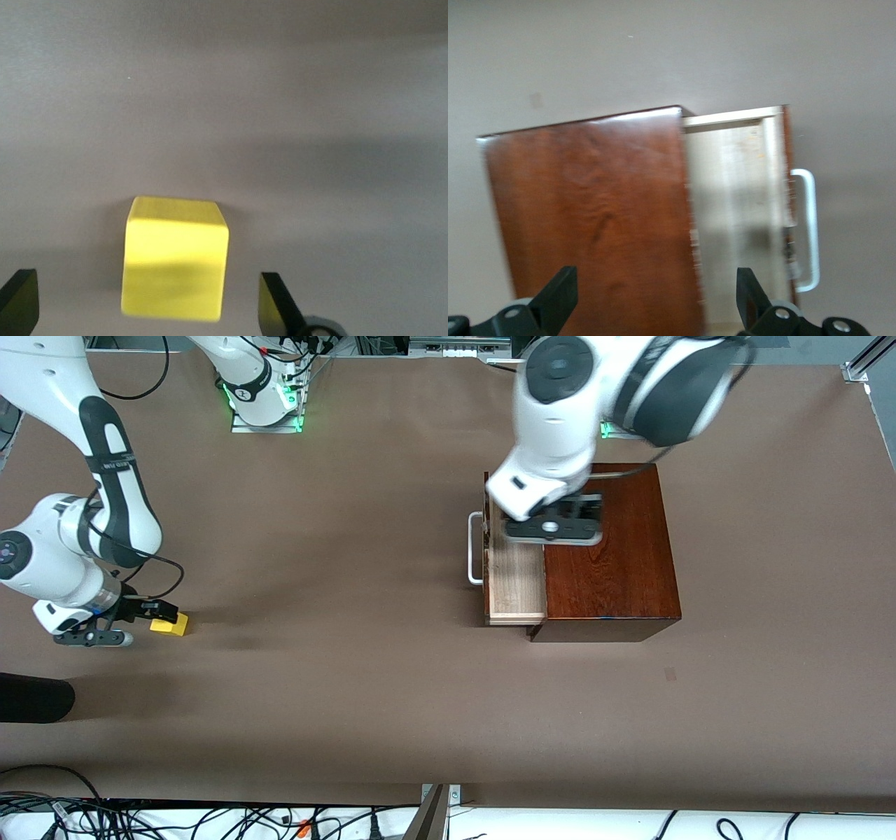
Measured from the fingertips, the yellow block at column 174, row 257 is 2.1 centimeters away.
